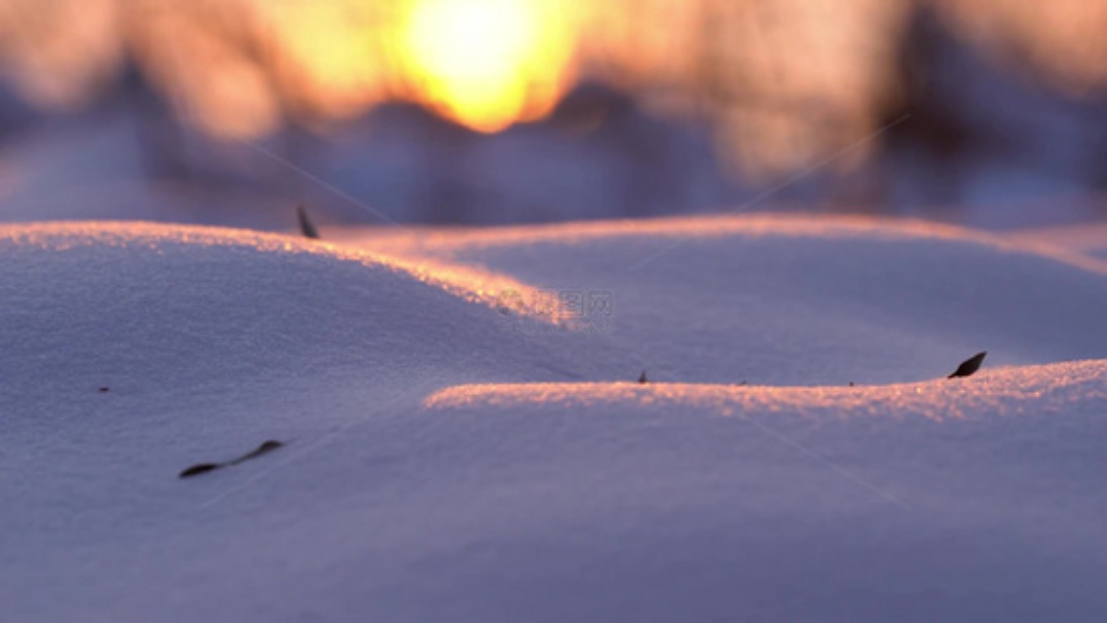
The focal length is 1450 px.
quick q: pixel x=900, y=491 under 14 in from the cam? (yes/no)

No

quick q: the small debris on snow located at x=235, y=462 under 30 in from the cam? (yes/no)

Yes

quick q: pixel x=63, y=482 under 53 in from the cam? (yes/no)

Yes

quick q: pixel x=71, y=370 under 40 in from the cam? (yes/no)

Yes

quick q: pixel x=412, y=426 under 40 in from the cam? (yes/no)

Yes

